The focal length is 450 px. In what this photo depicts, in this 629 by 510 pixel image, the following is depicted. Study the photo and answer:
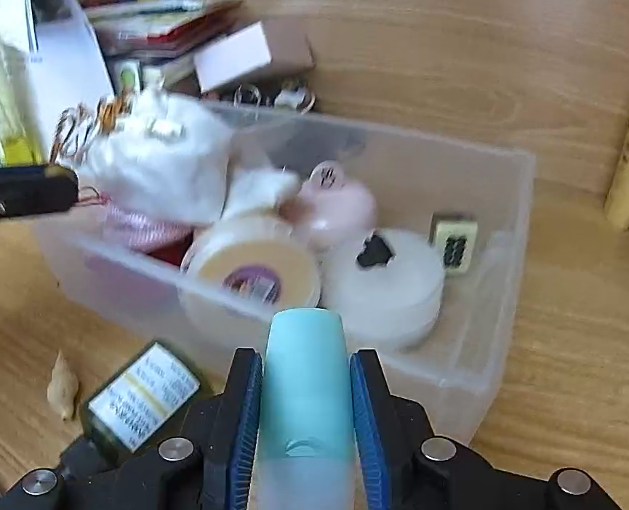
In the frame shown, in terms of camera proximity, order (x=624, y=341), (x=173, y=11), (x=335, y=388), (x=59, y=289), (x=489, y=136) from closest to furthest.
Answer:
(x=335, y=388) < (x=624, y=341) < (x=59, y=289) < (x=173, y=11) < (x=489, y=136)

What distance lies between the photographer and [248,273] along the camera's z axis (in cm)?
20.5

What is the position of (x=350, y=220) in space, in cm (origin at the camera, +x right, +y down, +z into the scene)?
(2.1, -2.0, 25.5)

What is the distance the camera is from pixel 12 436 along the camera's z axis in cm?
18.7

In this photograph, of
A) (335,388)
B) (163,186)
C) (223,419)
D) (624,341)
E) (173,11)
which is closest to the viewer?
(223,419)

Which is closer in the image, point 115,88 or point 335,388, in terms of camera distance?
point 335,388

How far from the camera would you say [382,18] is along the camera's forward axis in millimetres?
326

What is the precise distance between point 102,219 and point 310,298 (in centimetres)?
13.0

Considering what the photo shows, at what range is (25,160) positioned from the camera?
1.254 feet

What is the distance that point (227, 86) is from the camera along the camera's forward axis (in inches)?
13.32

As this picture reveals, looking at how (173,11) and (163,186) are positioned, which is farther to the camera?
(173,11)

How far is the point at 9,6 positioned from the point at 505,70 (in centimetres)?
39.6

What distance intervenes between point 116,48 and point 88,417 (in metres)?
0.279

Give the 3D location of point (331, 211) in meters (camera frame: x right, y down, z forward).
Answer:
(0.010, -0.025, 0.255)

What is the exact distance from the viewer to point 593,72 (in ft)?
0.913

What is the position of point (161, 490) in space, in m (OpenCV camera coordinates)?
(-0.026, 0.041, 0.067)

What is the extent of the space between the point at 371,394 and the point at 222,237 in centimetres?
11.9

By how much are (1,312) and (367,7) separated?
0.364 metres

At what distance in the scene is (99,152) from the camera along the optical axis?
190 millimetres

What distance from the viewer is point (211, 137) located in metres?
0.197

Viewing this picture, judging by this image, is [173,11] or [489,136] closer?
[173,11]

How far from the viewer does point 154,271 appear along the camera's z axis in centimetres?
17.3

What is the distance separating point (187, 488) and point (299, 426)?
0.037 metres
